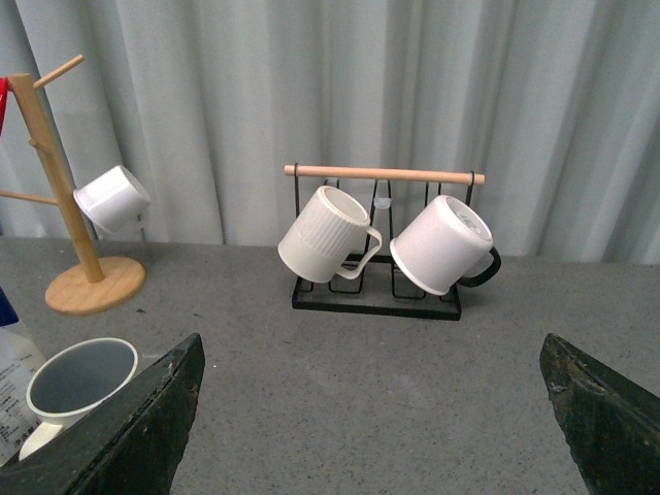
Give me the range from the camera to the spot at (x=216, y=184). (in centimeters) 67.0 centimeters.
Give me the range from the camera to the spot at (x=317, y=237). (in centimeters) 48.2 centimeters.
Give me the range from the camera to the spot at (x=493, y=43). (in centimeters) 54.5 centimeters.
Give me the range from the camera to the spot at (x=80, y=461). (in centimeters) 6.0 centimeters.
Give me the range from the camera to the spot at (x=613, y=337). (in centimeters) 50.5 centimeters.
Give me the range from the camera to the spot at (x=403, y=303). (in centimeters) 55.9 centimeters.
